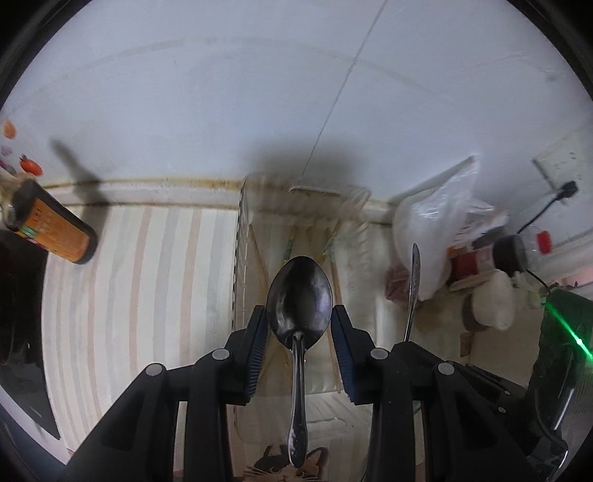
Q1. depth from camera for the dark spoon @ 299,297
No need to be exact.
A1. About 105 mm.

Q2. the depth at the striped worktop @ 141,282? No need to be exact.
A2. Its depth is about 250 mm.

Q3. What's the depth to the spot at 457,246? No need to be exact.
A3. Looks like 242 mm.

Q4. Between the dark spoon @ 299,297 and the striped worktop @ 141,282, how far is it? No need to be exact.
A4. Close to 257 mm.

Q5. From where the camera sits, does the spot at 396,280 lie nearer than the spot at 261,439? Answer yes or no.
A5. no

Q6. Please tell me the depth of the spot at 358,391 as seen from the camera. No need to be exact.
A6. Somewhere near 64 mm.

